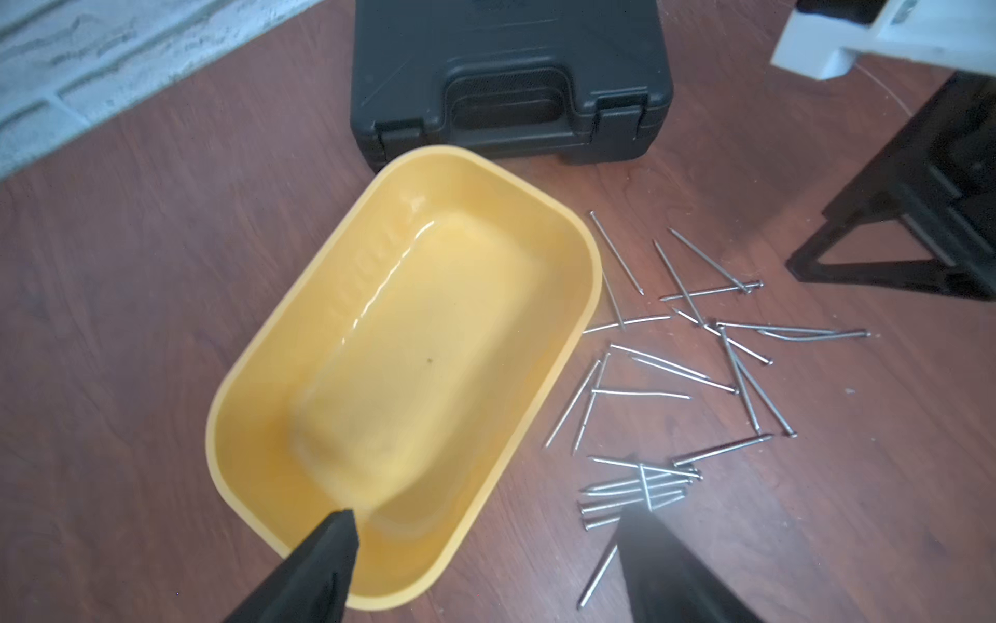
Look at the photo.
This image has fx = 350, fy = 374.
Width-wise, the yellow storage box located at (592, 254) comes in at 16.5 cm.
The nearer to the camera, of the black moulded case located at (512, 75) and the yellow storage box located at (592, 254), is the yellow storage box.
